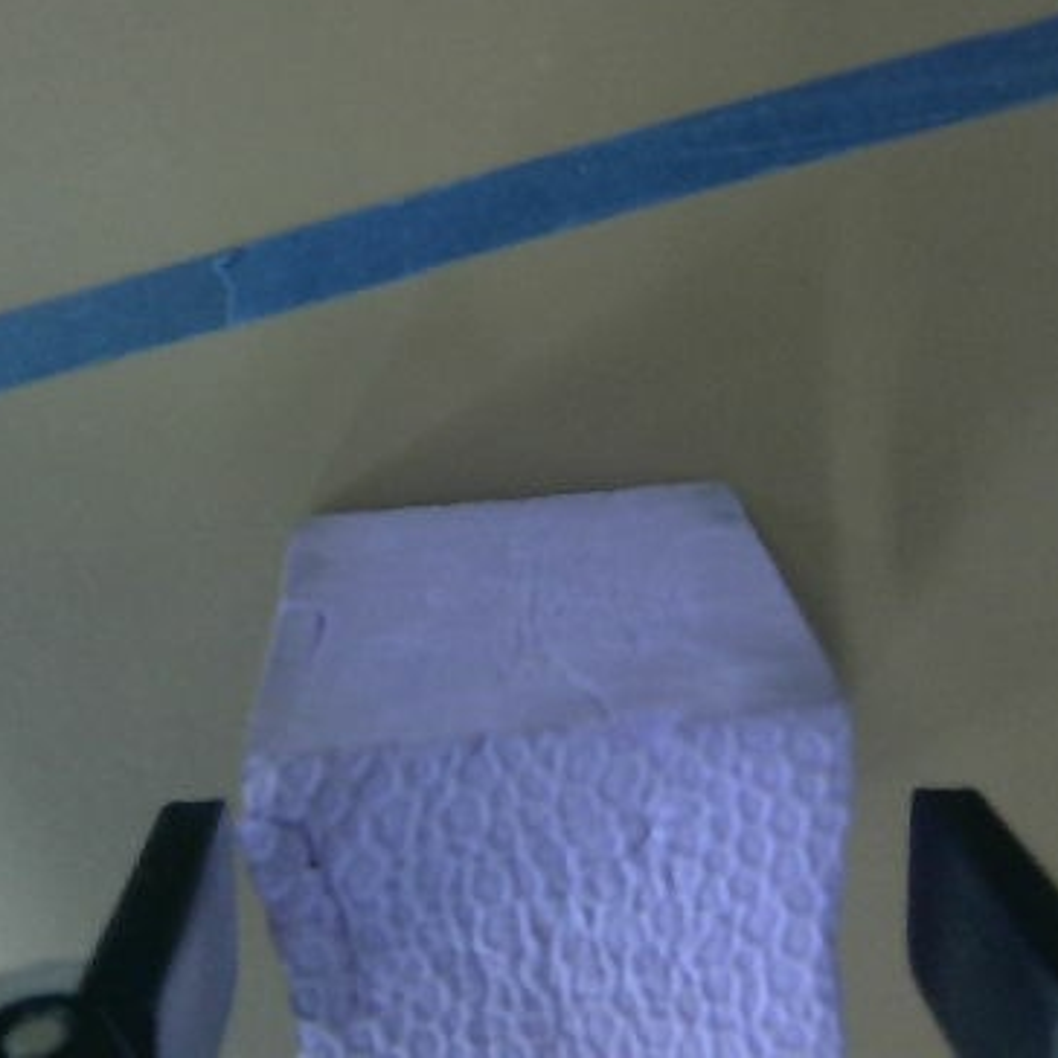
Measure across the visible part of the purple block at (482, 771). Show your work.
Actual span ≈ 5.5 cm
Endpoints: (245, 771), (850, 771)
Span in the image = 850 - 245 = 605 px
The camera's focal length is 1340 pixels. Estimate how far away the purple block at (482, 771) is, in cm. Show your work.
Distance from the camera = focal length · actual span / span in the image = 1340 · 5.5 / 605 = 12.2 cm
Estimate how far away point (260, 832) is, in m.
0.123
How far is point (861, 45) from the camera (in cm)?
16.8
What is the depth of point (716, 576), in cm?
15.2
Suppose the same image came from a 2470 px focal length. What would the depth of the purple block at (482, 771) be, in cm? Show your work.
Distance from the camera = focal length · actual span / span in the image = 2470 · 5.5 / 605 = 22.5 cm
